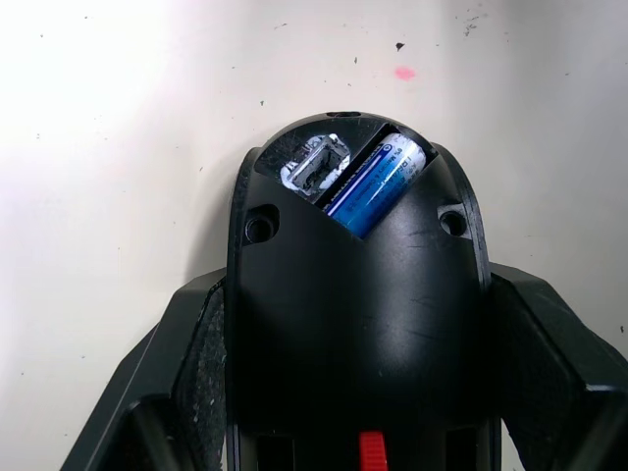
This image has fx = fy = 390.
Any idea how wide the battery near 375,182 is? I need it in metres.
=> 0.011
